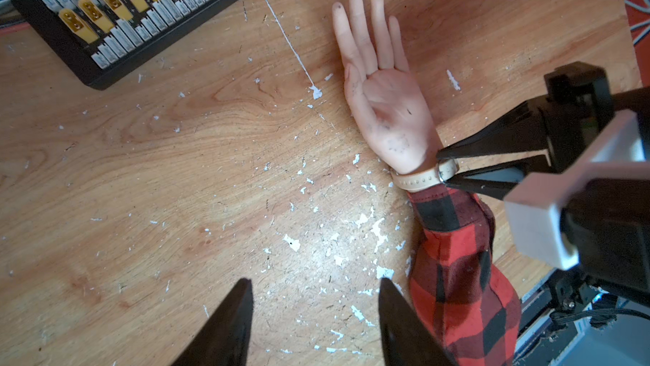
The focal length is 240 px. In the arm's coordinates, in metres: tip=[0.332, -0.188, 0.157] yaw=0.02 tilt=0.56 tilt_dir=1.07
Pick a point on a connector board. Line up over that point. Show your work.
Connector board: pixel (126, 1)
Where the gripper would land: (269, 212)
Error right in the image: about -0.107 m
Error up in the image: about 0.157 m
Image right, in the arm's axes = (cos(yaw), sin(yaw)) = (cos(0.02), sin(0.02)) = (1.000, 0.020)
Image up, in the arm's axes = (-sin(yaw), cos(yaw)) = (-0.020, 1.000)
Move = error right * image right + error up * image up = -0.107 * (1.000, 0.020) + 0.157 * (-0.020, 1.000) = (-0.110, 0.155) m
Target = tip + move = (0.332, -0.188) + (-0.110, 0.155) = (0.222, -0.033) m
Length of the move = sqrt((-0.110)^2 + 0.155^2) = 0.190 m
Already lined up (within 0.02 m)? 0.190 >= 0.02, so no
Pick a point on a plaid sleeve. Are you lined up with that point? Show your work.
Plaid sleeve: pixel (466, 301)
Where the gripper would land: (269, 212)
Error right in the image: about 0.176 m
Error up in the image: about -0.081 m
Image right, in the arm's axes = (cos(yaw), sin(yaw)) = (cos(0.02), sin(0.02)) = (1.000, 0.020)
Image up, in the arm's axes = (-sin(yaw), cos(yaw)) = (-0.020, 1.000)
Move = error right * image right + error up * image up = 0.176 * (1.000, 0.020) + (-0.081) * (-0.020, 1.000) = (0.178, -0.077) m
Target = tip + move = (0.332, -0.188) + (0.178, -0.077) = (0.510, -0.265) m
Length of the move = sqrt(0.178^2 + (-0.077)^2) = 0.194 m
Lined up (within 0.02 m)? 0.194 >= 0.02, so no
